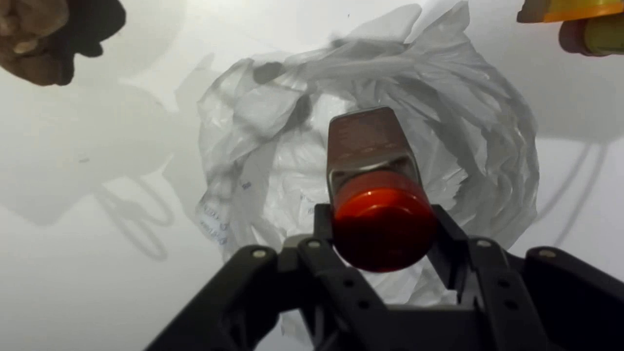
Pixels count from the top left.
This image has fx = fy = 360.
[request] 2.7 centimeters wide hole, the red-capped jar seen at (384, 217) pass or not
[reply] no
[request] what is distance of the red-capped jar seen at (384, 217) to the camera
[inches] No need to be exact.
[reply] about 6 inches
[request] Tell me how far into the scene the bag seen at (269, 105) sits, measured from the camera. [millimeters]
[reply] about 247 millimeters
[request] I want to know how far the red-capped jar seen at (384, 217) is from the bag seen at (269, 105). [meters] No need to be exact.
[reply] about 0.13 meters
